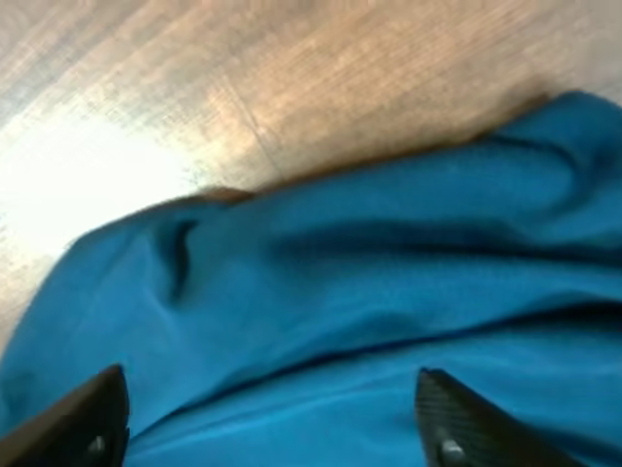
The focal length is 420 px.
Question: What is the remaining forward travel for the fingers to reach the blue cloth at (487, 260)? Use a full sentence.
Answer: The axial distance from the jaws to the blue cloth at (487, 260) is 3.7 in.

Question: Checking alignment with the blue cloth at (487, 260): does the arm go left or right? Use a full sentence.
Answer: To grasp the blue cloth at (487, 260), the jaws have to slide right.

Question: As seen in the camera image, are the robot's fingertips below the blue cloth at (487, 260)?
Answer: Yes.

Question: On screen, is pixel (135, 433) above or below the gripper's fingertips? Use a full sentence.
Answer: In the photo, pixel (135, 433) is below the gripper's fingertips.

